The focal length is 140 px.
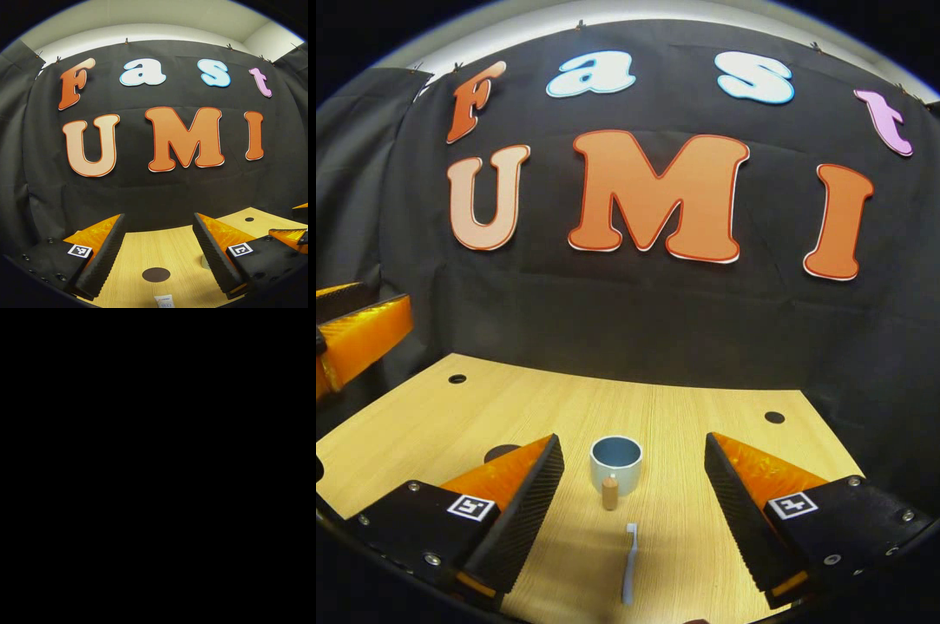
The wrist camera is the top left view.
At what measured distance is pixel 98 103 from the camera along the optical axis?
594 millimetres

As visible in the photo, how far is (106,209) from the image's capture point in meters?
0.599

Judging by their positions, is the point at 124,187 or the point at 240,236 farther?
the point at 124,187

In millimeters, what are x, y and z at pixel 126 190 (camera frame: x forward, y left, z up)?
(603, 127, -194)

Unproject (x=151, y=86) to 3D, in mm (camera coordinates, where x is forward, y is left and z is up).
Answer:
(601, 16, 378)

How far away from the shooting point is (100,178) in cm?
59.8

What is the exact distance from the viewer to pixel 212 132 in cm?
61.3

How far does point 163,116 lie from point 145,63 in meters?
0.389

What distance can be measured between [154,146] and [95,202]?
1.404 ft

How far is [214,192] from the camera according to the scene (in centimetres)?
63.0

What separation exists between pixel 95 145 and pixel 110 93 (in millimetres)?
302

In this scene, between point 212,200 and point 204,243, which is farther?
point 212,200

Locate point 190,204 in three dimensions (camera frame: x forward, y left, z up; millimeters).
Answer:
(622, -181, -284)

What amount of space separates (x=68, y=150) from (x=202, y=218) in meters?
0.678

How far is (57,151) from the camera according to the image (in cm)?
59.0

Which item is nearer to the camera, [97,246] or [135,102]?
[97,246]

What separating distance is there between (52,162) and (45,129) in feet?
0.686

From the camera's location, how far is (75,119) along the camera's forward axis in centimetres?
59.2

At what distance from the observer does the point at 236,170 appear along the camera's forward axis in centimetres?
63.3

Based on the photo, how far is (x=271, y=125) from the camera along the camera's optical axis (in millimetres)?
625

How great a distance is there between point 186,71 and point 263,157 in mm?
718
